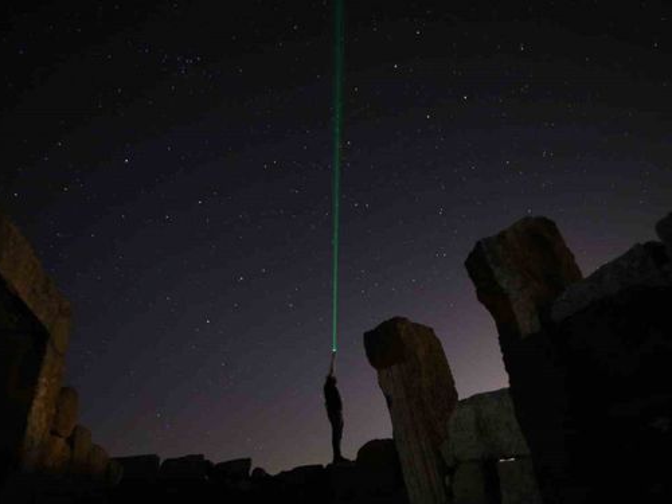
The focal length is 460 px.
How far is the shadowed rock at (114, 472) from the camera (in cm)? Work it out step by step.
Opposite edges: (117, 460), (111, 485)
Real size: about 36.2 cm
Size in pixels = sqrt((117 - 111)^2 + (485 - 460)^2) = 26 px
Distance from the camera = focal length * real size / size in pixels = 460 * 36.2 / 26 = 640.5 cm
